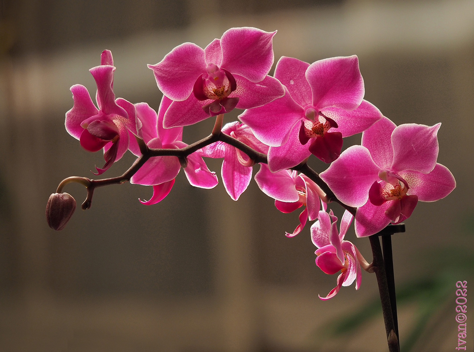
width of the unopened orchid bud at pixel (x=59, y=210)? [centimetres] About 1.4 centimeters
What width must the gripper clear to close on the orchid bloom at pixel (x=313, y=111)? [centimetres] About 6.2 centimeters
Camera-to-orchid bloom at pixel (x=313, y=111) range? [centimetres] About 23.5 centimeters
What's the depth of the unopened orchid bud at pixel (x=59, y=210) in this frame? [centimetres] About 22.2 centimeters
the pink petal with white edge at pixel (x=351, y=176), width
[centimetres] About 3.2 centimeters
